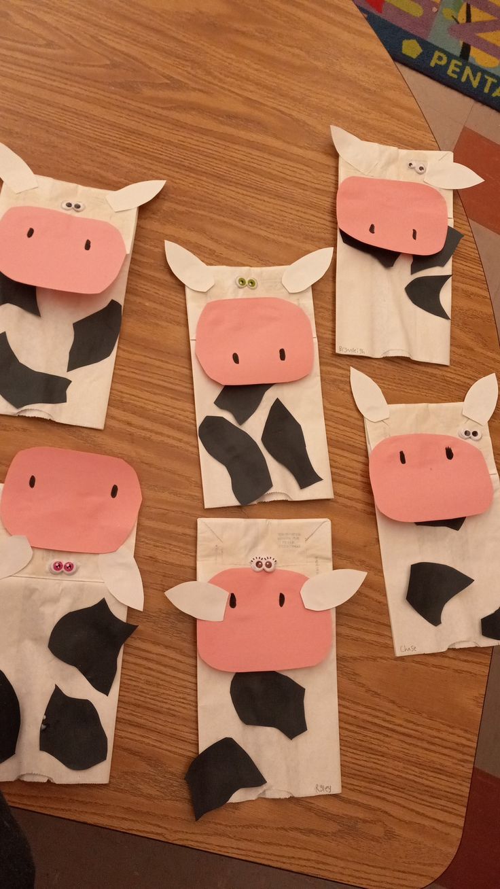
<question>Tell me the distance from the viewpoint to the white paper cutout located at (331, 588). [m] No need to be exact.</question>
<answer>Around 0.95 m</answer>
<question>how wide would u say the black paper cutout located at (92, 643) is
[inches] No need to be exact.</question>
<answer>Around 3 in</answer>
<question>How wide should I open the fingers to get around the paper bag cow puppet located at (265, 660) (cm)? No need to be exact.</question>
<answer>Around 13 cm</answer>
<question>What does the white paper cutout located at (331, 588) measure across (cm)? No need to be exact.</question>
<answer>Around 3 cm</answer>
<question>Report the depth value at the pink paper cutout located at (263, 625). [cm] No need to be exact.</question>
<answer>Around 94 cm</answer>
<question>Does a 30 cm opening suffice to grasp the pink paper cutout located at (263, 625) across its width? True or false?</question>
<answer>True</answer>
